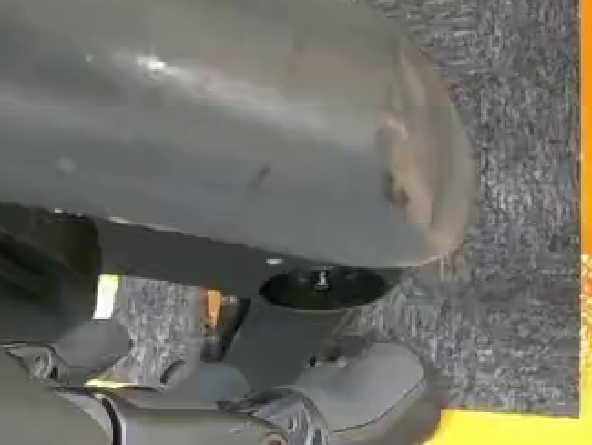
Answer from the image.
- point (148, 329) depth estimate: 83.7 cm.
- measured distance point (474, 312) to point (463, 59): 28.7 cm.
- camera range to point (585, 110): 80.8 cm.
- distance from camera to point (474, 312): 75.5 cm.
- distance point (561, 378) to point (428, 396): 11.3 cm.
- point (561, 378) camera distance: 71.3 cm.
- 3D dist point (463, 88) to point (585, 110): 12.3 cm.
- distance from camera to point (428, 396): 73.0 cm.
